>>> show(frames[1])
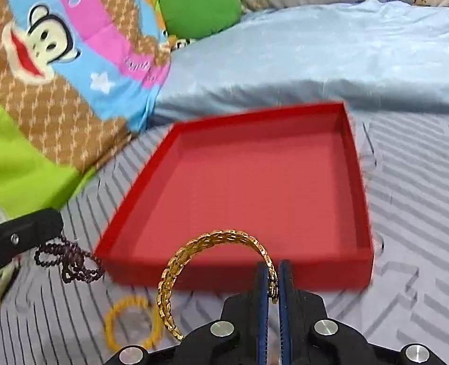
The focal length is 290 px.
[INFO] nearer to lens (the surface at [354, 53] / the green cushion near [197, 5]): The surface at [354, 53]
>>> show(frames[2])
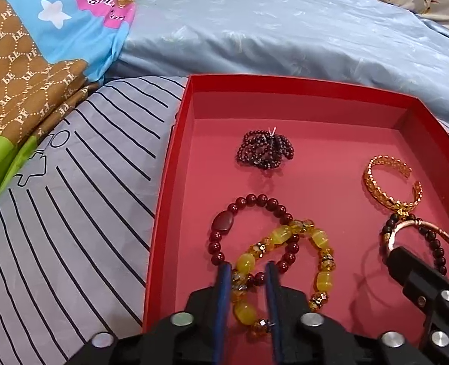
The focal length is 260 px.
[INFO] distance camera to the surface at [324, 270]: 148 millimeters
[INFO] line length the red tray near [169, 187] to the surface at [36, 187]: 152 millimeters
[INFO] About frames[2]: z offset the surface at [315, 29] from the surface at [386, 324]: 253 millimeters
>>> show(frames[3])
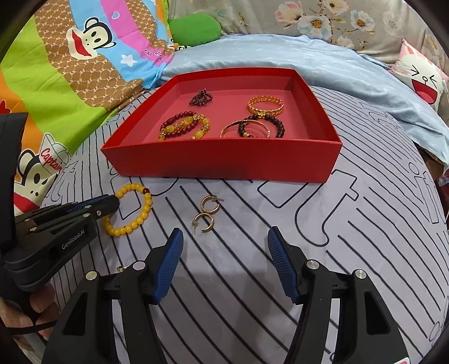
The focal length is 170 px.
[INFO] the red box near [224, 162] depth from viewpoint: 150 millimeters
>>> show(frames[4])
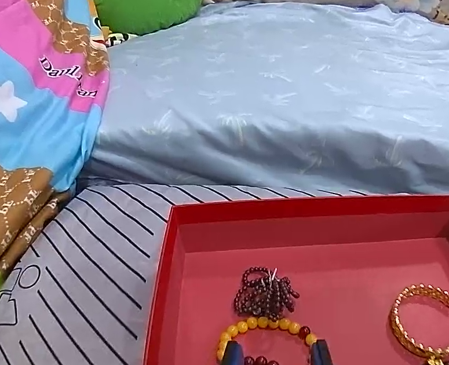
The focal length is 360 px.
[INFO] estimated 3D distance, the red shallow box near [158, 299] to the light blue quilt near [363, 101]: 357 millimeters
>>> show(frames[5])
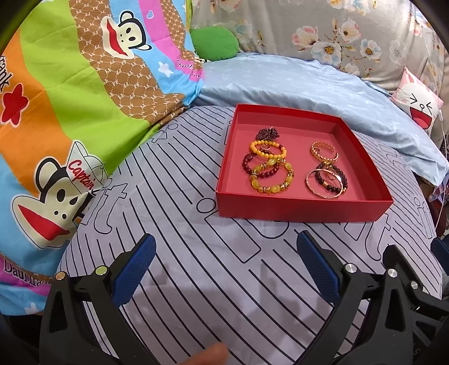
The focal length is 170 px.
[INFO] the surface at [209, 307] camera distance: 142 millimeters
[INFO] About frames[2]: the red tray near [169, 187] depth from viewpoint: 150 millimeters
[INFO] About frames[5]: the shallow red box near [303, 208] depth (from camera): 175 millimeters
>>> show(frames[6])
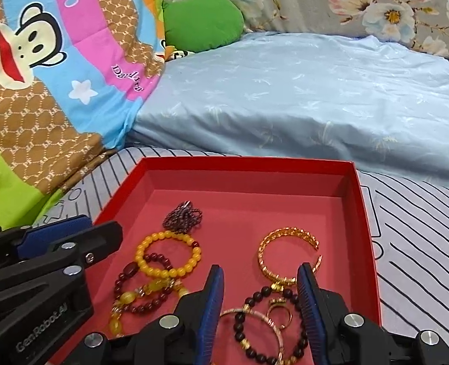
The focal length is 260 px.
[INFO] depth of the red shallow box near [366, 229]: 169 millimeters
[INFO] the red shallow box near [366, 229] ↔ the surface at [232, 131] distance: 281 millimeters
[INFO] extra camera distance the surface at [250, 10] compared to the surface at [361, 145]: 610 millimeters
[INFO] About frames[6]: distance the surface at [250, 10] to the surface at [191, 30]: 296 millimeters
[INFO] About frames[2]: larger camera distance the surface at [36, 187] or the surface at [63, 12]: The surface at [63, 12]
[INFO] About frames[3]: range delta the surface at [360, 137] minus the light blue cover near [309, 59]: -187 millimeters
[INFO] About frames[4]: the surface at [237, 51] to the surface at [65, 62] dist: 301 millimeters
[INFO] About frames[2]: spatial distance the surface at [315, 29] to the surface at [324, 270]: 403 millimeters
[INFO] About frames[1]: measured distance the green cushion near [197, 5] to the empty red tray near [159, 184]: 923 millimeters
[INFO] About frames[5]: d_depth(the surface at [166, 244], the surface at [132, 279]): 117 millimeters
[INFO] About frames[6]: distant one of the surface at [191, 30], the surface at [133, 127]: The surface at [191, 30]
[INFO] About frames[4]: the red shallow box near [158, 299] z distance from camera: 197 millimeters
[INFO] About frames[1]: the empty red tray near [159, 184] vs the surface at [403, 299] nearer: The surface at [403, 299]
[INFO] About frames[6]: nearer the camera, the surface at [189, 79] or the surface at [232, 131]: The surface at [232, 131]
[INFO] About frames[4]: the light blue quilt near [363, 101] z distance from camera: 426 millimeters
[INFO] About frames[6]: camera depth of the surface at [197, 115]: 422 millimeters
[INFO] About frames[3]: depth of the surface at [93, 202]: 133 millimeters
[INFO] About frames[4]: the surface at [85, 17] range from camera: 625 millimeters
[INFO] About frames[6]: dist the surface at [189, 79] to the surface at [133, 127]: 192 millimeters
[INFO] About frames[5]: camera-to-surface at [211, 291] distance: 154 millimeters
